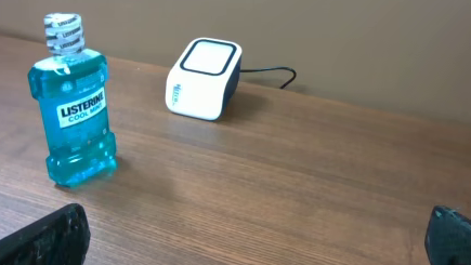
distance from fingertips to the mouthwash bottle = 29.2 cm
